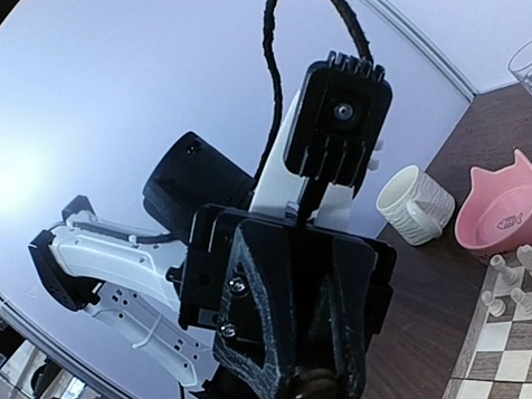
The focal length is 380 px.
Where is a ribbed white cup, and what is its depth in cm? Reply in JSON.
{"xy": [415, 203], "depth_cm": 51.4}
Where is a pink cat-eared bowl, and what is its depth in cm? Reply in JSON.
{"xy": [504, 215], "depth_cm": 42.3}
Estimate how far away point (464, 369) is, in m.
0.31
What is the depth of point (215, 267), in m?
0.17
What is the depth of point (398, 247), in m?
0.63
